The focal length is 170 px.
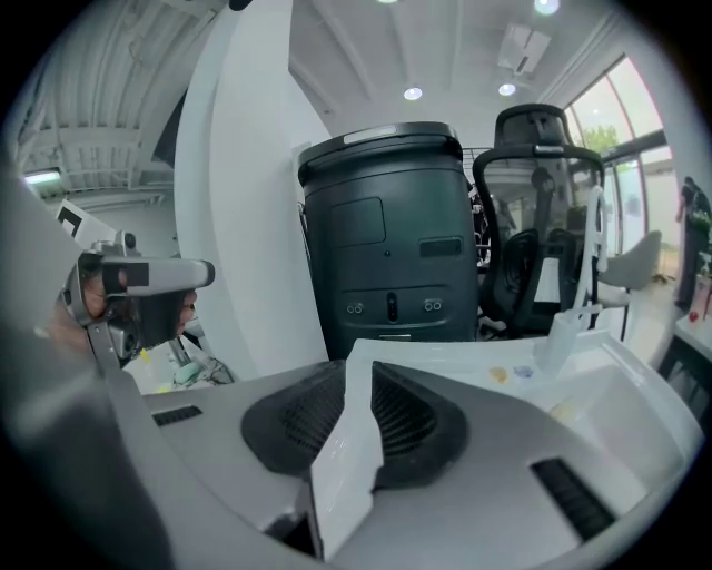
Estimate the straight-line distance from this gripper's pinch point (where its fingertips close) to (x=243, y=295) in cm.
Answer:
25.4

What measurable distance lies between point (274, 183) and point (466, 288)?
0.565 metres

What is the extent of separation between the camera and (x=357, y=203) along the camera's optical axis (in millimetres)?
424

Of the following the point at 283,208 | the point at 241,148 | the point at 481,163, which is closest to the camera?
the point at 241,148

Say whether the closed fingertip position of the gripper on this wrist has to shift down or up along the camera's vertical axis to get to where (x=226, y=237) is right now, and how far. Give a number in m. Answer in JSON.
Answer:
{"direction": "up", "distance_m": 0.126}

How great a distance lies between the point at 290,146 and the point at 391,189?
304 millimetres

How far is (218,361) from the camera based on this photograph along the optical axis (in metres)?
0.350

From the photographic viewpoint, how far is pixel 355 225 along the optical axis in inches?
17.35

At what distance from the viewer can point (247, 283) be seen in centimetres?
27.6

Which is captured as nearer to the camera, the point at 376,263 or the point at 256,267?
the point at 256,267

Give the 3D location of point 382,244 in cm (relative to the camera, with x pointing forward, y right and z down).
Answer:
(43.5, 6.6, -9.8)

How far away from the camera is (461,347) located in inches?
12.34

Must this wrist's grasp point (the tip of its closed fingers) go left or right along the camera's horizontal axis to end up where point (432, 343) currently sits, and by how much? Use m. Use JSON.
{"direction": "right", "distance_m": 0.174}

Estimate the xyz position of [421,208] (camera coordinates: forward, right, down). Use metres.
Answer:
(0.394, 0.163, -0.186)

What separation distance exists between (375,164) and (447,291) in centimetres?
39.1

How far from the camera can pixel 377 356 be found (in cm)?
35.2

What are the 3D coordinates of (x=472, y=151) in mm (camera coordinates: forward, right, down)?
(3505, 3274, -3686)

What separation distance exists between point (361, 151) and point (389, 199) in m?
0.154

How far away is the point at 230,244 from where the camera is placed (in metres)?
0.244

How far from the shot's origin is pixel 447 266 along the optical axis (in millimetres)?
416

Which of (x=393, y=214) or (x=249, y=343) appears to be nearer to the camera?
(x=249, y=343)

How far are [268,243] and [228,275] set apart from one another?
0.369 ft

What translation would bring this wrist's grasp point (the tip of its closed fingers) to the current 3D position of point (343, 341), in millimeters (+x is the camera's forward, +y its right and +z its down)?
(438, -39, 147)

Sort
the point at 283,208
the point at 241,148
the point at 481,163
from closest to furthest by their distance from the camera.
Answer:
the point at 241,148, the point at 283,208, the point at 481,163

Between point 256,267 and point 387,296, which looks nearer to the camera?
point 256,267

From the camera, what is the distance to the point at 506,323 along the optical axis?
0.535m

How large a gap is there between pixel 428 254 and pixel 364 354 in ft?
0.974
